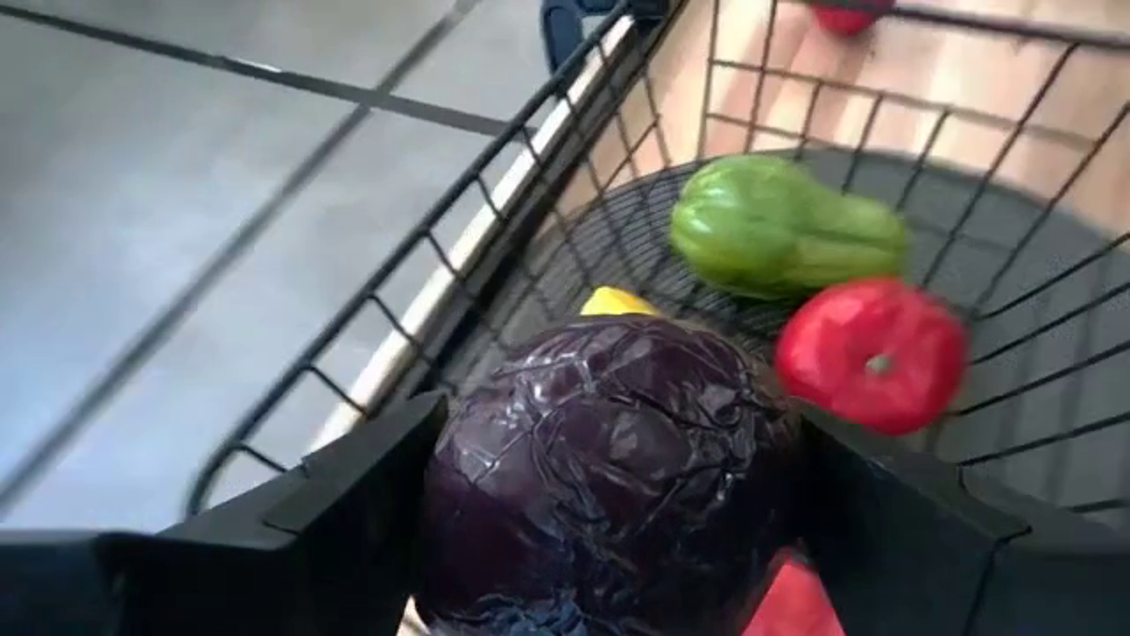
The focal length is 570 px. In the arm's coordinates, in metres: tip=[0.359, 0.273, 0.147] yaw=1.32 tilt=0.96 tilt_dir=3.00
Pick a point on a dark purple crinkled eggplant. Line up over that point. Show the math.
Dark purple crinkled eggplant: pixel (608, 469)
Where the gripper would land: (621, 422)
Error right in the picture ≈ 0.000 m
Error up in the picture ≈ -0.020 m
Picture right, in the arm's axes = (cos(yaw), sin(yaw)) = (cos(1.32), sin(1.32)) = (0.248, 0.969)
Picture up, in the arm's axes = (-sin(yaw), cos(yaw)) = (-0.969, 0.248)
Move = error right * picture right + error up * picture up = 0.000 * (0.248, 0.969) + (-0.020) * (-0.969, 0.248) = (0.019, -0.005) m
New position = tip + move = (0.359, 0.273) + (0.019, -0.005) = (0.378, 0.268) m
Distance to move = sqrt(0.019^2 + (-0.005)^2) = 0.01965 m
Lined up before moving (within 0.02 m)? 0.01965 < 0.02, so yes
